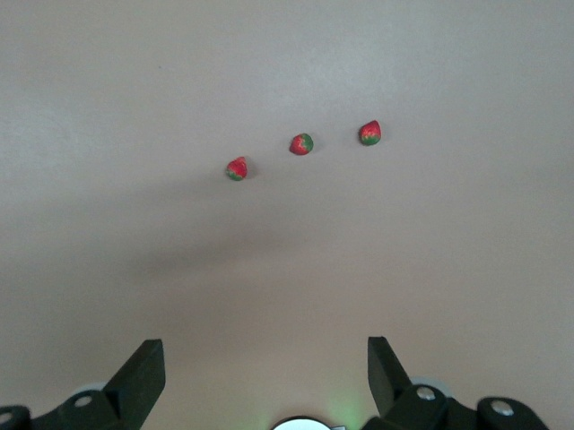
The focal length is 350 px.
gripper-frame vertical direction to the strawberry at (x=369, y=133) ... up
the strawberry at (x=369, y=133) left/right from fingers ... right: 13.3 cm
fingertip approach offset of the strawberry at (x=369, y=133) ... 36.5 cm
